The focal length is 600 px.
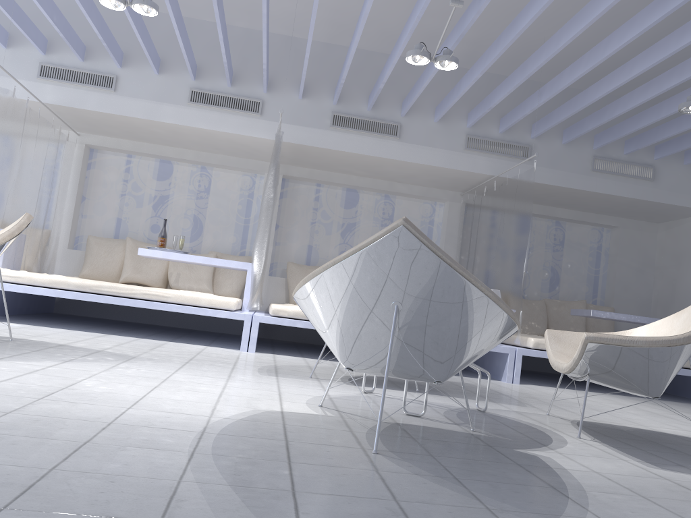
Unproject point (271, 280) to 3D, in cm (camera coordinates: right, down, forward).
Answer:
(-84, 25, 681)

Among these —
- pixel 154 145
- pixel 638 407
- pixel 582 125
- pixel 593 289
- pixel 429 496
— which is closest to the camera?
pixel 429 496

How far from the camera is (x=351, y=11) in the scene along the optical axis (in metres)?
5.34

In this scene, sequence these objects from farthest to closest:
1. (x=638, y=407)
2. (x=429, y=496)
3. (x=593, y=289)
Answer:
1. (x=593, y=289)
2. (x=638, y=407)
3. (x=429, y=496)

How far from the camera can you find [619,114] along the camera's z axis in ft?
17.4

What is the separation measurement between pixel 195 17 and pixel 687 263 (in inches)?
236

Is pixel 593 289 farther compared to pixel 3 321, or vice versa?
pixel 593 289

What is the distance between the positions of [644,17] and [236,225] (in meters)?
4.64

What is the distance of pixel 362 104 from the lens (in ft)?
19.8

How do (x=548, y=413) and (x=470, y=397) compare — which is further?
(x=470, y=397)

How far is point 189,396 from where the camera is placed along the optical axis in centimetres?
244

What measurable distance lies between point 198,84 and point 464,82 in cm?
256

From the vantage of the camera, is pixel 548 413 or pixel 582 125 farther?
pixel 582 125

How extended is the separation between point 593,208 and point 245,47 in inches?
173

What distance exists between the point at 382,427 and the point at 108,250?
5027 mm

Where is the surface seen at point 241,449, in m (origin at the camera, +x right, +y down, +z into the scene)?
(-0.30, 0.54, 1.70)

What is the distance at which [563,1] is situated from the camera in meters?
4.75

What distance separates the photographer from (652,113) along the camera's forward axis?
212 inches

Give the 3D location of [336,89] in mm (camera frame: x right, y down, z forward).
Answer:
(-89, -1657, 5843)

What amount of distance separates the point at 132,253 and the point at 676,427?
17.3 ft

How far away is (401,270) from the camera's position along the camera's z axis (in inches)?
78.5

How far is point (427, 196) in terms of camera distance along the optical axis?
7114 mm

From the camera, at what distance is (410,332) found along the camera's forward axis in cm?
209
